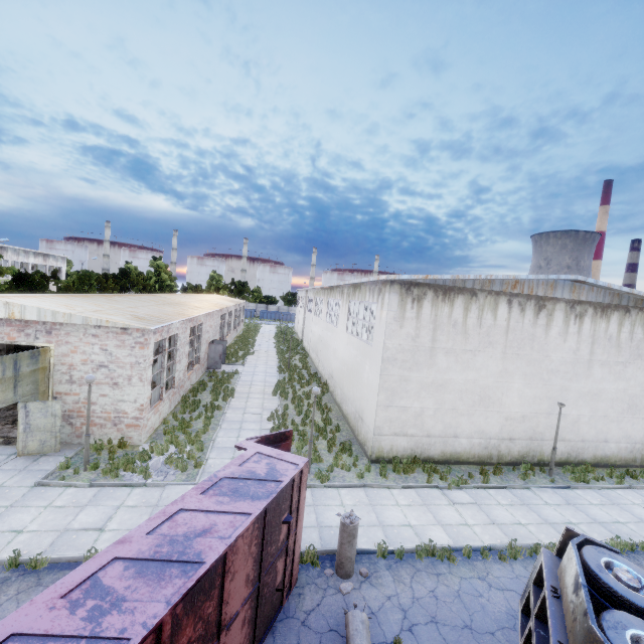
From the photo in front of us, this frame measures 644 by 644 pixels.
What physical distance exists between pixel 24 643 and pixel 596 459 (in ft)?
68.7

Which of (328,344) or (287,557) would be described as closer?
(287,557)

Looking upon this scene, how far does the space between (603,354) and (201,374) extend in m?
25.0

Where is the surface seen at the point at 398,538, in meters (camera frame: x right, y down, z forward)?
(2.31, 6.50, 9.66)

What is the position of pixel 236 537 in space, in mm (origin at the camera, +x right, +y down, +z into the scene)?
(-1313, 3333, 4973)

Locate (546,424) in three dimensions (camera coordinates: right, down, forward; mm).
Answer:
(10597, 4812, 15172)

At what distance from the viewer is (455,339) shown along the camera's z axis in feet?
46.2

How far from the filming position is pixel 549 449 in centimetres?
1532

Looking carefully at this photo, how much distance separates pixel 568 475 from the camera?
1470 cm

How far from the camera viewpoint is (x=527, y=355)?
14695 mm

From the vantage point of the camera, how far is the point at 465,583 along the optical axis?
8.30m

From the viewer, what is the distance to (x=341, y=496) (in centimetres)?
1145

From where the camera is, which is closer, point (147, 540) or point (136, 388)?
point (147, 540)

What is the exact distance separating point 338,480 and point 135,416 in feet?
28.9

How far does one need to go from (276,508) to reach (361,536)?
188 inches

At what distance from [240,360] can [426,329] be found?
2225 cm

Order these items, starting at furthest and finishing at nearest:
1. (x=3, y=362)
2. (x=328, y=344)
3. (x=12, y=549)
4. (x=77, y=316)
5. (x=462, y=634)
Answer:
(x=328, y=344) → (x=77, y=316) → (x=3, y=362) → (x=12, y=549) → (x=462, y=634)

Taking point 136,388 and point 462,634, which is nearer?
point 462,634

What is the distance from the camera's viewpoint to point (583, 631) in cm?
452

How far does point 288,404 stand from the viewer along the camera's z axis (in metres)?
20.6

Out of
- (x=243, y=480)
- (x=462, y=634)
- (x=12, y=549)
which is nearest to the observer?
(x=243, y=480)

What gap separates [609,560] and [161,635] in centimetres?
742

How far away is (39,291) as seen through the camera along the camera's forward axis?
2944 centimetres
